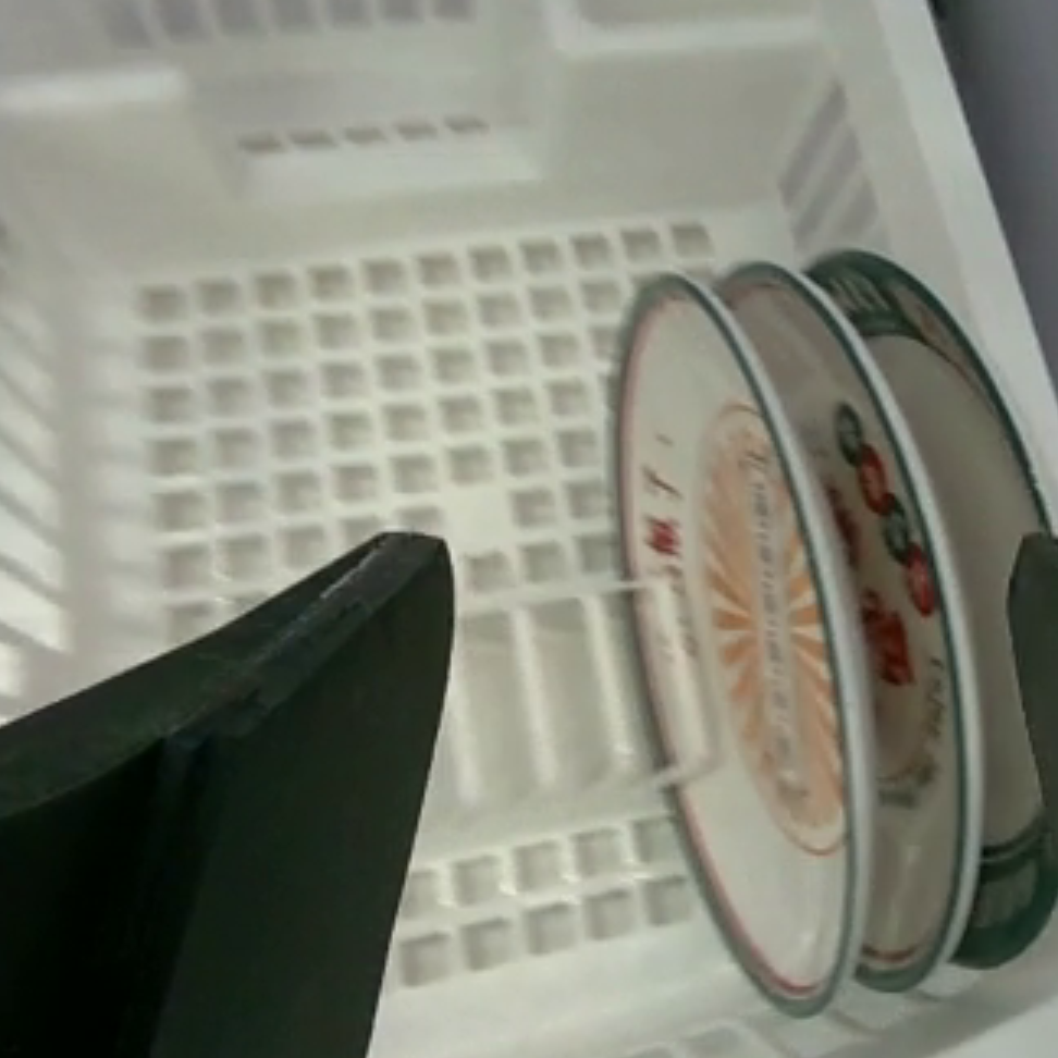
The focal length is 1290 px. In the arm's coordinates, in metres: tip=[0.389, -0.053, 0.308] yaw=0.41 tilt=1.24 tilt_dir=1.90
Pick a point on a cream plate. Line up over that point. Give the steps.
Cream plate: pixel (850, 429)
Spot straight below the gripper: (547, 773)
Error right in the image ≈ 0.054 m
Error up in the image ≈ 0.062 m
Image right, in the arm's axes = (cos(yaw), sin(yaw)) = (cos(0.41), sin(0.41)) = (0.917, 0.399)
Image up, in the arm's axes = (-sin(yaw), cos(yaw)) = (-0.399, 0.917)
Move = error right × image right + error up × image up = 0.054 × (0.917, 0.399) + 0.062 × (-0.399, 0.917) = (0.025, 0.078) m
New position = tip + move = (0.389, -0.053) + (0.025, 0.078) = (0.414, 0.025) m
Distance to move = √(0.025² + 0.078²) = 0.082 m
Already lined up (within 0.02 m)? 0.082 ≥ 0.02, so no
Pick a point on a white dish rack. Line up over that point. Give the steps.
White dish rack: pixel (275, 96)
Spot straight below the gripper: (547, 773)
Error right in the image ≈ -0.115 m
Error up in the image ≈ 0.248 m
Image right, in the arm's axes = (cos(yaw), sin(yaw)) = (cos(0.41), sin(0.41)) = (0.917, 0.399)
Image up, in the arm's axes = (-sin(yaw), cos(yaw)) = (-0.399, 0.917)
Move = error right × image right + error up × image up = -0.115 × (0.917, 0.399) + 0.248 × (-0.399, 0.917) = (-0.204, 0.182) m
New position = tip + move = (0.389, -0.053) + (-0.204, 0.182) = (0.185, 0.129) m
Distance to move = √((-0.204)² + 0.182²) = 0.273 m
Already lined up (within 0.02 m)? 0.273 ≥ 0.02, so no
